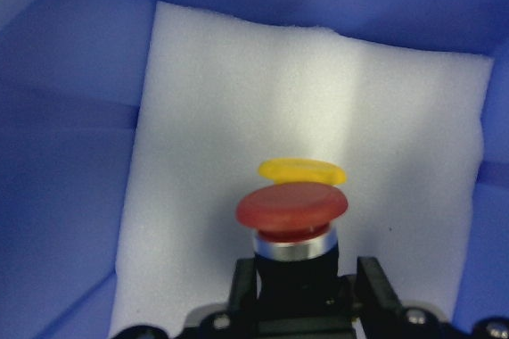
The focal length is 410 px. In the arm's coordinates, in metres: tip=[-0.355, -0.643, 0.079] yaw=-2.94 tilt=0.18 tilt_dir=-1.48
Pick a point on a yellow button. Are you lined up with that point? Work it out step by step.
Yellow button: pixel (284, 170)
Going straight down, the gripper lands at: (306, 282)
Gap right in the image ≈ -0.007 m
Gap up in the image ≈ 0.042 m
Image right, in the arm's axes = (cos(yaw), sin(yaw)) = (cos(-2.94), sin(-2.94)) = (-0.980, -0.200)
Image up, in the arm's axes = (-sin(yaw), cos(yaw)) = (0.200, -0.980)
Move = gap right · image right + gap up · image up = -0.007 · (-0.980, -0.200) + 0.042 · (0.200, -0.980) = (0.015, -0.040) m
Target = tip + move = (-0.355, -0.643) + (0.015, -0.040) = (-0.340, -0.683) m
Length of the move = √(0.015² + (-0.040)²) = 0.043 m
Lined up (within 0.02 m)? 0.043 ≥ 0.02, so no
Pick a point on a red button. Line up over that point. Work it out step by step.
Red button: pixel (288, 212)
Going straight down, the gripper lands at: (306, 282)
Gap right in the image ≈ -0.007 m
Gap up in the image ≈ 0.028 m
Image right, in the arm's axes = (cos(yaw), sin(yaw)) = (cos(-2.94), sin(-2.94)) = (-0.980, -0.200)
Image up, in the arm's axes = (-sin(yaw), cos(yaw)) = (0.200, -0.980)
Move = gap right · image right + gap up · image up = -0.007 · (-0.980, -0.200) + 0.028 · (0.200, -0.980) = (0.012, -0.026) m
Target = tip + move = (-0.355, -0.643) + (0.012, -0.026) = (-0.343, -0.669) m
Length of the move = √(0.012² + (-0.026)²) = 0.029 m
Lined up to begin with (within 0.02 m)? 0.029 ≥ 0.02, so no
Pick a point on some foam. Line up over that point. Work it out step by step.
Foam: pixel (241, 93)
Going straight down, the gripper lands at: (306, 282)
Gap right in the image ≈ -0.028 m
Gap up in the image ≈ 0.080 m
Image right, in the arm's axes = (cos(yaw), sin(yaw)) = (cos(-2.94), sin(-2.94)) = (-0.980, -0.200)
Image up, in the arm's axes = (-sin(yaw), cos(yaw)) = (0.200, -0.980)
Move = gap right · image right + gap up · image up = -0.028 · (-0.980, -0.200) + 0.080 · (0.200, -0.980) = (0.043, -0.073) m
Target = tip + move = (-0.355, -0.643) + (0.043, -0.073) = (-0.312, -0.716) m
Length of the move = √(0.043² + (-0.073)²) = 0.085 m
Lined up to begin with (within 0.02 m)? 0.085 ≥ 0.02, so no
